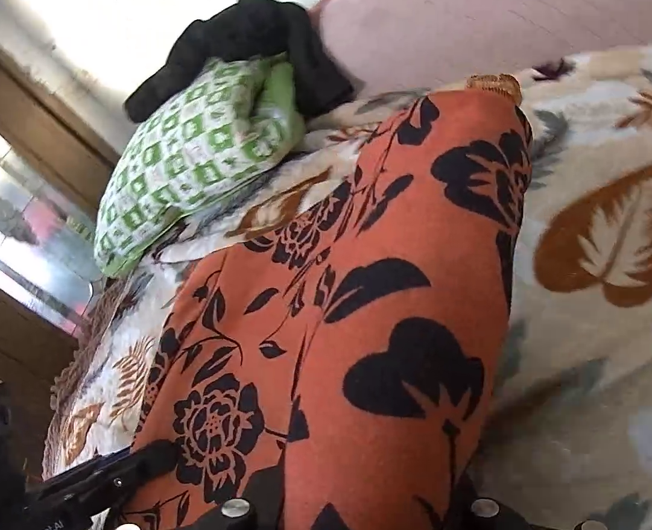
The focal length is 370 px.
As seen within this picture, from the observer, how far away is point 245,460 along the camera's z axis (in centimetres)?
13.4

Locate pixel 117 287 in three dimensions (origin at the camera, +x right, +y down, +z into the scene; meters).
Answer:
(-0.467, 0.029, 0.742)

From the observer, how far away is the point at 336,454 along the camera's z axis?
67 mm

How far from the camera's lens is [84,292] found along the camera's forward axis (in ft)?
3.436

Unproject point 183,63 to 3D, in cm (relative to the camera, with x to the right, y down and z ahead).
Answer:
(-26.1, -38.2, 57.6)

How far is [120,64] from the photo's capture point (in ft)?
3.056

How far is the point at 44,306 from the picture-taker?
92.0cm

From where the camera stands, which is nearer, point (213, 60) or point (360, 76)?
point (360, 76)

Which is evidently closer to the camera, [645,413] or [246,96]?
[645,413]

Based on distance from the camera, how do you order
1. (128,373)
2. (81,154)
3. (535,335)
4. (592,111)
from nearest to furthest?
(535,335) → (592,111) → (128,373) → (81,154)

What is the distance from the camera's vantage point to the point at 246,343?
17.8cm

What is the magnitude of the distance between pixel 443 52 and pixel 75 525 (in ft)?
1.870

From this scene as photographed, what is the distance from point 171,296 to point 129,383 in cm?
14.3

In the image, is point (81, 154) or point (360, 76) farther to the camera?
point (81, 154)

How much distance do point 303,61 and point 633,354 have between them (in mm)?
556

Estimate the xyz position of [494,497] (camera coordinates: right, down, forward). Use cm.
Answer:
(8.4, 11.3, 14.5)

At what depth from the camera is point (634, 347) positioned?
5.85 inches

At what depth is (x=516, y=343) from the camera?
19.8 centimetres

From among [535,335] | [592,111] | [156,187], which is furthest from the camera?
[156,187]

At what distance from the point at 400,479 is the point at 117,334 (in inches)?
26.50

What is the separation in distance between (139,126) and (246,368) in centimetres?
68.4

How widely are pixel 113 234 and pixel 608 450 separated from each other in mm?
750

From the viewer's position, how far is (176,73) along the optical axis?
1.867ft
